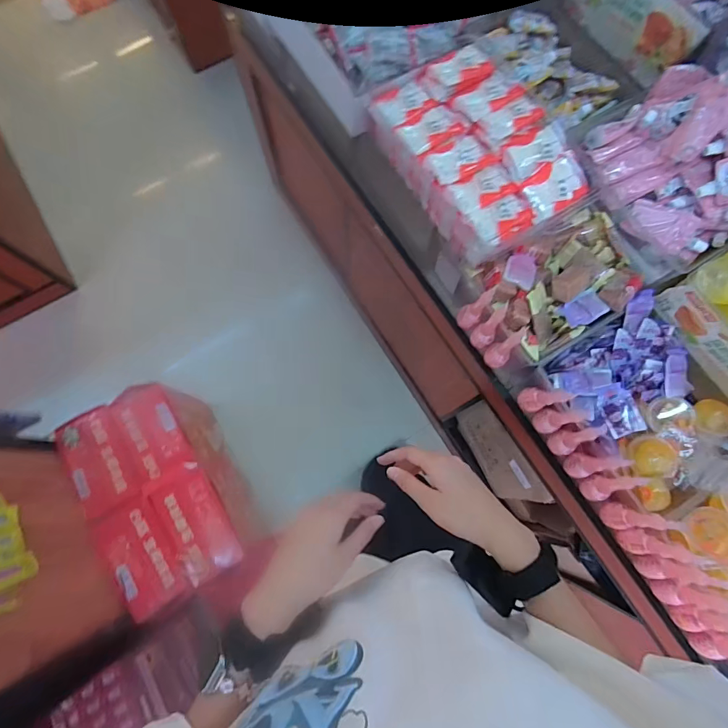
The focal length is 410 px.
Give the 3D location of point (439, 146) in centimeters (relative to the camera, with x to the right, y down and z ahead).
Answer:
(12.9, -37.1, 69.6)

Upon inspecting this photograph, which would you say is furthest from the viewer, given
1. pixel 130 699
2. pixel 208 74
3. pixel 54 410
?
pixel 208 74

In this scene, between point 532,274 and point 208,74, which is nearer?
point 532,274

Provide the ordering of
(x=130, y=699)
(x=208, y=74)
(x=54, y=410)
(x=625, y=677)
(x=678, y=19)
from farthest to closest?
(x=208, y=74), (x=54, y=410), (x=130, y=699), (x=678, y=19), (x=625, y=677)

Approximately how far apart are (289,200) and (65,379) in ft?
4.477

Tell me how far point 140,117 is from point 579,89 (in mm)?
2431

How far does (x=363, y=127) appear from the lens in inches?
29.79

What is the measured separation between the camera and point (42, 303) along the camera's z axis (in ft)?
5.337

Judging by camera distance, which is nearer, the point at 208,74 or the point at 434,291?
the point at 434,291

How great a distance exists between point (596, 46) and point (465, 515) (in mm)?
950

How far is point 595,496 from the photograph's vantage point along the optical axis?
2.244 ft

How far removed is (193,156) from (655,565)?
9.190 feet

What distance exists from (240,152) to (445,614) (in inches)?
111.04

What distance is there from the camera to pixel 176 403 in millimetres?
1194

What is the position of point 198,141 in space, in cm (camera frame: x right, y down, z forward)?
(-99.9, -134.6, 245.9)

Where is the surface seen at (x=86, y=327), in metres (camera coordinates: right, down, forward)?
(-1.411, -0.187, 2.071)

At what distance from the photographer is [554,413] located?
0.696 metres

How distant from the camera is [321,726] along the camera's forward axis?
8.71 inches

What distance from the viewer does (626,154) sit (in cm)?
68.0

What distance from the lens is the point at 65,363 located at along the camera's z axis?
1860mm

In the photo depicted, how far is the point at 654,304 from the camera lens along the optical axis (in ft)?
2.363

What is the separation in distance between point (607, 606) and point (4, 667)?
47.38 inches

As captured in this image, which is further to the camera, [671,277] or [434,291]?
[434,291]
